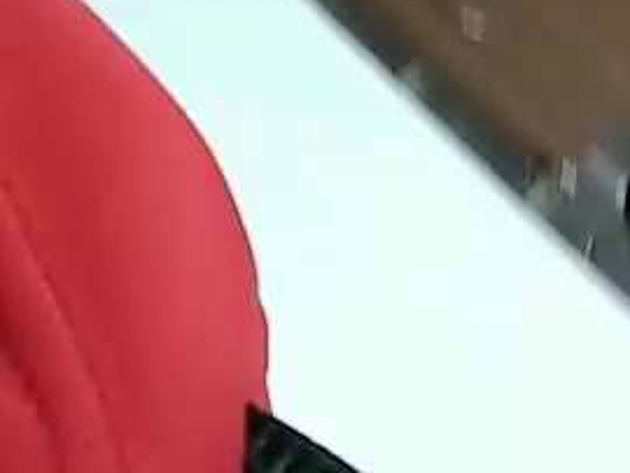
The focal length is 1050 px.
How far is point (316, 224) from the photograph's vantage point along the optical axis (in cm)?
40.4

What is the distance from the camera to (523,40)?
51.74 inches

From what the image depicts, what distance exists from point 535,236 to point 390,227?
6.9 centimetres

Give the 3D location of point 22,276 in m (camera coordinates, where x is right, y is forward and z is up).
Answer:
(-0.030, 0.107, -0.004)

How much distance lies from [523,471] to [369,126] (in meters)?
0.148

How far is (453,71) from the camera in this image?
1416mm

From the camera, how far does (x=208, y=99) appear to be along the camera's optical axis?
1.319 ft

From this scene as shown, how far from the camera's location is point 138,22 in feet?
1.316

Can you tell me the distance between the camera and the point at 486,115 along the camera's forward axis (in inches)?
56.03

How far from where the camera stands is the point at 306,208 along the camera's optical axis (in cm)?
40.5

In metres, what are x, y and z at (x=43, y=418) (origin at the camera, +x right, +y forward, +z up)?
(-0.028, 0.108, -0.019)

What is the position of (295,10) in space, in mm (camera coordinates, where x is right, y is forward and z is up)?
(-8, 435, 93)

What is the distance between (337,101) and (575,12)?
902 mm

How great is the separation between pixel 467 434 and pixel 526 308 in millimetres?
63

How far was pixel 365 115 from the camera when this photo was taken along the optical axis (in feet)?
1.415

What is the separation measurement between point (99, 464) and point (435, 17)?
51.88 inches

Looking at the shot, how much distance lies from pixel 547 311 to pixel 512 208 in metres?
0.045

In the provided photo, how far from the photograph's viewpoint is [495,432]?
40.6 centimetres
